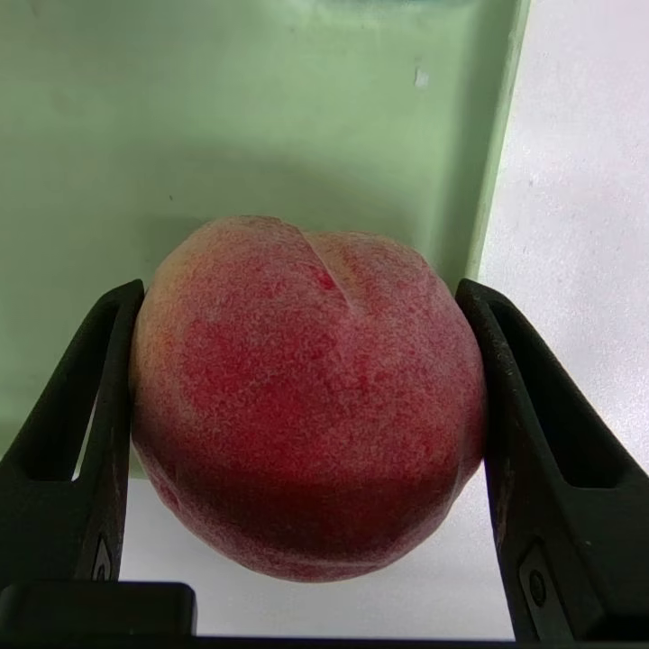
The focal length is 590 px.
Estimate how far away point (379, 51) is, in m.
0.137
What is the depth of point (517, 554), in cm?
9.3
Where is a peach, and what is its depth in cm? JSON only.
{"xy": [307, 361], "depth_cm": 9.5}
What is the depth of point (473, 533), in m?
0.168
